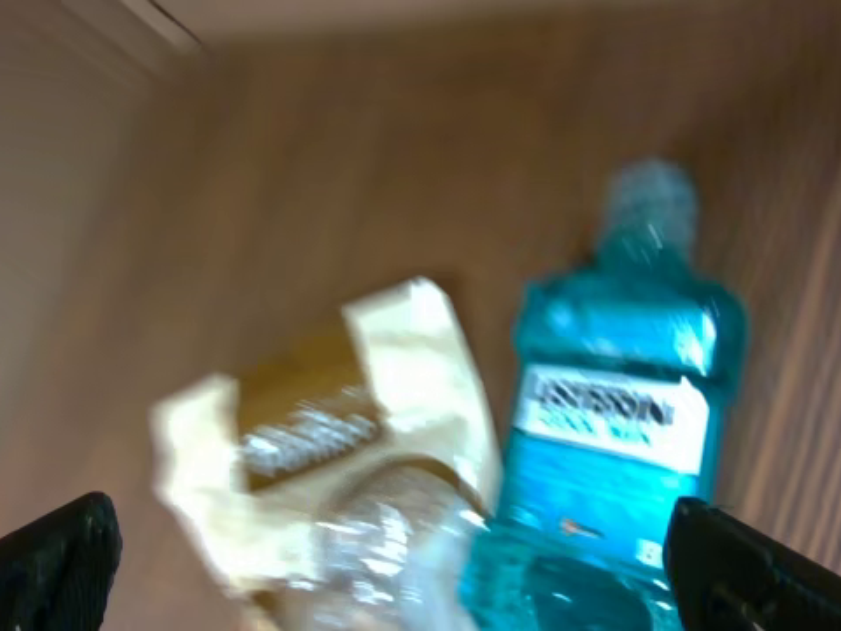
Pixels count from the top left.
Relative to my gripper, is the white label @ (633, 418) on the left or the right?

right

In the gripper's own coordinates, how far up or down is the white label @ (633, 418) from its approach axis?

down 3.8 cm

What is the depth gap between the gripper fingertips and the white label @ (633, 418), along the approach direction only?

8.5 cm

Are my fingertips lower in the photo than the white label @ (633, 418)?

yes

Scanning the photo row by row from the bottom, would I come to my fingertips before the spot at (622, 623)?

no

